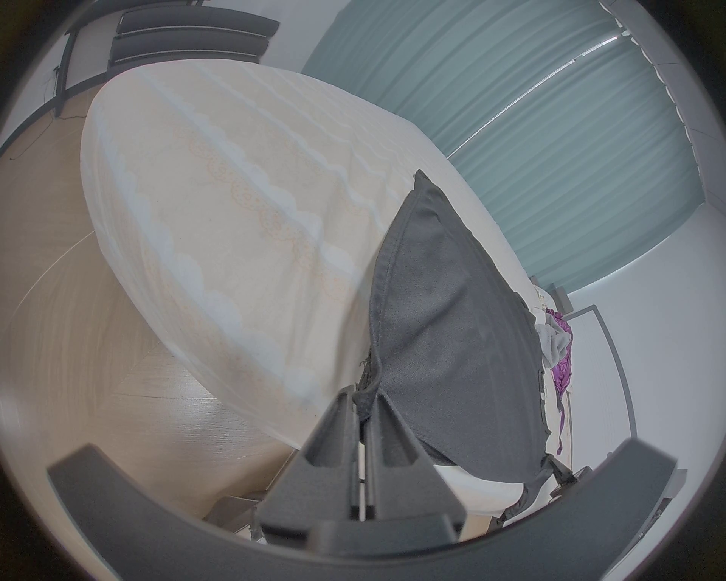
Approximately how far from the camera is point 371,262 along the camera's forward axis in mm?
151

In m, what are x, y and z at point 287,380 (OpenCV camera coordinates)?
(-0.040, 0.048, 0.095)

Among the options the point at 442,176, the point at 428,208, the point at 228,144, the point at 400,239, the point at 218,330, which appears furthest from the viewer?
the point at 442,176

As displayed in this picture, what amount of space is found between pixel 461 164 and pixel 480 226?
1.10 metres

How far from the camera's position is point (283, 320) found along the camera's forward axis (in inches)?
3.91

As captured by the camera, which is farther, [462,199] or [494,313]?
[462,199]

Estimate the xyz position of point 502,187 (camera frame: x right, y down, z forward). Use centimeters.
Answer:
(109.6, -80.6, 122.6)

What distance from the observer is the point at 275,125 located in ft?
0.50

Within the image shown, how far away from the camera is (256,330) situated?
92mm

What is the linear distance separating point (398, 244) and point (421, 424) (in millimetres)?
147

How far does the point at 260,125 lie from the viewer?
13.8 centimetres

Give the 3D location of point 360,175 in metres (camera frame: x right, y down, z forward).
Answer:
(-0.002, -0.131, 0.203)

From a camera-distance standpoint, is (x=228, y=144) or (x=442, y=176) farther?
(x=442, y=176)

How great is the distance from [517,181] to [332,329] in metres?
1.82

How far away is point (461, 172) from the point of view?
4.239ft

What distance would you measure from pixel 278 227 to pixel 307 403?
10.5cm

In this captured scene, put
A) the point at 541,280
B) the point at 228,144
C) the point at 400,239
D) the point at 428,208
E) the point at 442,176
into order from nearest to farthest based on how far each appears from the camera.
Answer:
the point at 228,144 < the point at 400,239 < the point at 428,208 < the point at 442,176 < the point at 541,280

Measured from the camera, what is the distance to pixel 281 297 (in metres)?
0.10

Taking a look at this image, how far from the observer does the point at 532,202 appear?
3.862ft

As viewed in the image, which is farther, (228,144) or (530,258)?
(530,258)

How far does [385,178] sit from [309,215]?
163mm

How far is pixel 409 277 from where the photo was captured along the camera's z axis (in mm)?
165

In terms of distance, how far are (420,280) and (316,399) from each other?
128mm
